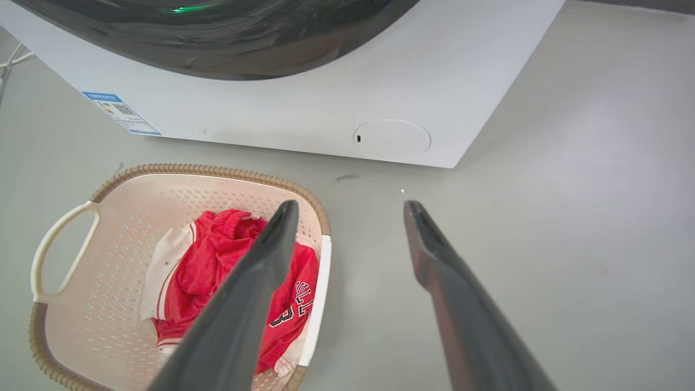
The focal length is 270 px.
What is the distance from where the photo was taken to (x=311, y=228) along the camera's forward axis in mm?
341

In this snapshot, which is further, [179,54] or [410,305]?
[410,305]

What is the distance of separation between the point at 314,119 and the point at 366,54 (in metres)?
0.138

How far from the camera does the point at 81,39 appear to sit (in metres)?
0.307

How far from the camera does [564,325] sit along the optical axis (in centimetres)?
36.2

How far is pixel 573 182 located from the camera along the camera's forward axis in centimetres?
45.1

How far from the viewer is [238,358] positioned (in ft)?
0.212

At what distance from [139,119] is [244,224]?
0.281 metres

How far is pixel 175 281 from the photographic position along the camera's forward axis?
365 mm

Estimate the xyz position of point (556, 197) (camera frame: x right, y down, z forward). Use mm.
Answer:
(351, 8, 441)

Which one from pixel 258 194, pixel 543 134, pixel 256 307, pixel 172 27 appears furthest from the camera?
pixel 543 134

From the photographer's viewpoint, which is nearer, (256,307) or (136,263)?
(256,307)

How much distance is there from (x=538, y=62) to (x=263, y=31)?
24.57 inches

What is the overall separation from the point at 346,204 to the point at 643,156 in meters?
0.546

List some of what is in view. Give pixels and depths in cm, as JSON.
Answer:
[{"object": "laundry basket", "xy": [136, 193], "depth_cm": 34.5}]

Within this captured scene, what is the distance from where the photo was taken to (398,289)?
39.2cm

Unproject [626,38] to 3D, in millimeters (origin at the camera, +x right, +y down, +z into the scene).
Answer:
(669, -369, 598)

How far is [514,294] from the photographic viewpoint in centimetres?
38.2
